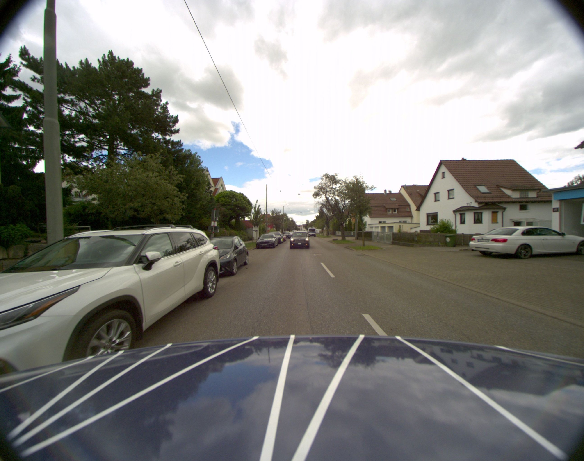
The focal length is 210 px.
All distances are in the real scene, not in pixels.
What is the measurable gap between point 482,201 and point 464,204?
1.94 meters

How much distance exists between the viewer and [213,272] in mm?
5374

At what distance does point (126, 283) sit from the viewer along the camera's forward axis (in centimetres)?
266

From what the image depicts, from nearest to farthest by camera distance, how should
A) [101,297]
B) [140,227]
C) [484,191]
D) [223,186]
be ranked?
[101,297] < [140,227] < [484,191] < [223,186]

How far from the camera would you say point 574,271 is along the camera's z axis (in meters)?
6.91

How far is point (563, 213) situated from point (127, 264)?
60.4 ft

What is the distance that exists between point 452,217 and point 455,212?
0.77m

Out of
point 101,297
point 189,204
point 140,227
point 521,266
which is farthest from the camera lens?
point 189,204

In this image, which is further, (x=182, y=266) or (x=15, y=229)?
(x=15, y=229)

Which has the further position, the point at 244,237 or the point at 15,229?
the point at 244,237

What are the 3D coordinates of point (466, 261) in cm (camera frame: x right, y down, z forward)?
(820, 133, 968)

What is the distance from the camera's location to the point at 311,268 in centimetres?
910

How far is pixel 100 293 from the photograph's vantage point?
7.53ft

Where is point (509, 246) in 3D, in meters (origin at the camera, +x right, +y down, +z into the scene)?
(9.27, 0.58, 8.80)

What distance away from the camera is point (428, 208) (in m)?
27.9

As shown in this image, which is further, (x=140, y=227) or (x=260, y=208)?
(x=260, y=208)

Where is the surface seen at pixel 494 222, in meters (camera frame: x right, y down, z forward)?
(20.25, -1.00, 20.62)

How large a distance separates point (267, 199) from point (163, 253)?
3590cm

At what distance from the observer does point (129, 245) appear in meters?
3.20

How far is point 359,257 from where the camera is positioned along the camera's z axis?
13391 millimetres

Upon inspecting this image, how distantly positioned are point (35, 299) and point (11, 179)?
26570mm

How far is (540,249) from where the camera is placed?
8.78 meters

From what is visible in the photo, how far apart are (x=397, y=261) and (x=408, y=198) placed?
43.7 m
